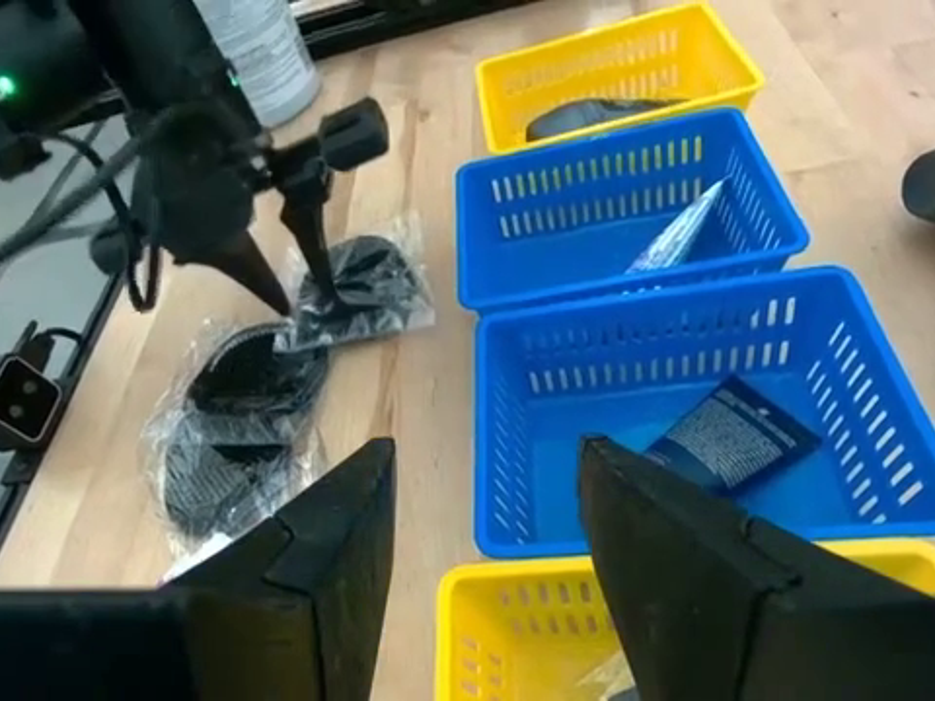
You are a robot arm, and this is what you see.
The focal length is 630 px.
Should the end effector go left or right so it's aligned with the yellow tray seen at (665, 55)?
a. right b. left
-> a
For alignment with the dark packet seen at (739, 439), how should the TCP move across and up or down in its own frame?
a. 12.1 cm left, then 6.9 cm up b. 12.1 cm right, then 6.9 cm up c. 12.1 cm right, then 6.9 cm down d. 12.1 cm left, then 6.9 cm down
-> c
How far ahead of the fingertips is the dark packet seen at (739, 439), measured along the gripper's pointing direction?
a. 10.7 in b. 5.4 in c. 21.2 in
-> b
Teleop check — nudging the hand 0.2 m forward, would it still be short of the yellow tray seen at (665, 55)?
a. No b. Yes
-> b
